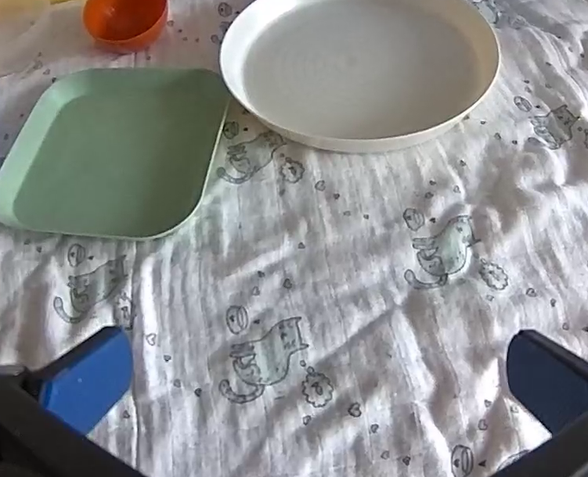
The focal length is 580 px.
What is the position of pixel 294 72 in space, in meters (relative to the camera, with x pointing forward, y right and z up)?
(0.390, 0.000, 0.114)

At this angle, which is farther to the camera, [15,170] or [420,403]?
[15,170]

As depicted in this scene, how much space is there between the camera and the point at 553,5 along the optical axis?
1.374 ft

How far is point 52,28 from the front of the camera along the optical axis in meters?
0.450

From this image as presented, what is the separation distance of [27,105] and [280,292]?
25.1 centimetres

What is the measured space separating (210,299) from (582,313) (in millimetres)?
191

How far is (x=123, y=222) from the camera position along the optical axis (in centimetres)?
32.8

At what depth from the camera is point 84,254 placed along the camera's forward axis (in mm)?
317

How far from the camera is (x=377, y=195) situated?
324 mm

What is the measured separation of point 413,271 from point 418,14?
0.230 m

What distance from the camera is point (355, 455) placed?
9.65 inches

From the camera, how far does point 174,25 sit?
437mm

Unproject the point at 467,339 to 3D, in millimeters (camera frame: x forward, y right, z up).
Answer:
(268, 83, -49)

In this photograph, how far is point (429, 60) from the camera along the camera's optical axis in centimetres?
38.7

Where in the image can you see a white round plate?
(358,61)

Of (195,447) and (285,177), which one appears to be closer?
(195,447)

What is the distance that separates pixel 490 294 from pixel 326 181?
115mm

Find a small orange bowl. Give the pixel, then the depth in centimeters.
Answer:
[125,10], 42.3 centimeters

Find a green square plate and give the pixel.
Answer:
(110,154)

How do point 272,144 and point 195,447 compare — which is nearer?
point 195,447

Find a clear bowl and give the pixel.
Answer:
(0, 27)
